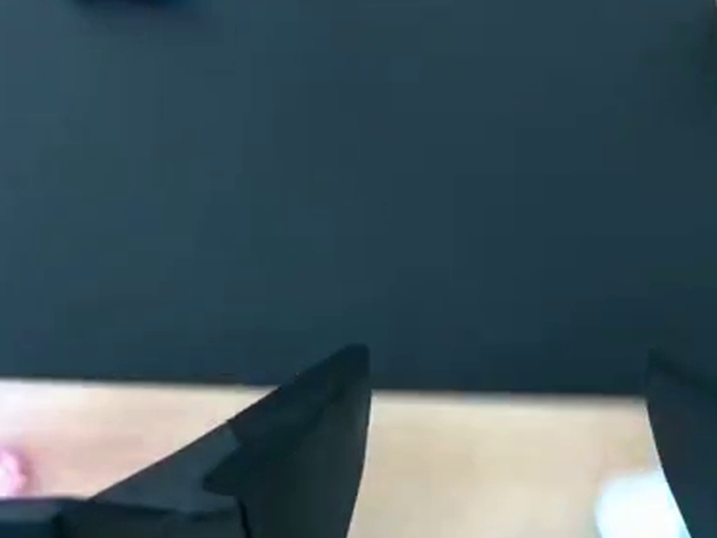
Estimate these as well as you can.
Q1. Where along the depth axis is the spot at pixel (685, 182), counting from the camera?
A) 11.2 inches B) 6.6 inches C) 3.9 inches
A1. A) 11.2 inches

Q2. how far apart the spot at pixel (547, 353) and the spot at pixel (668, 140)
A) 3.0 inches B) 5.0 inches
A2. B) 5.0 inches

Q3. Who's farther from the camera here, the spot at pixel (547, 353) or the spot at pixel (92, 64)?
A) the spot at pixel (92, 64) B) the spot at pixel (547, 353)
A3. A) the spot at pixel (92, 64)

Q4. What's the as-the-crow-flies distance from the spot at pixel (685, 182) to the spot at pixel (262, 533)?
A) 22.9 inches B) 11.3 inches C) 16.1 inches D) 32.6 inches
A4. B) 11.3 inches

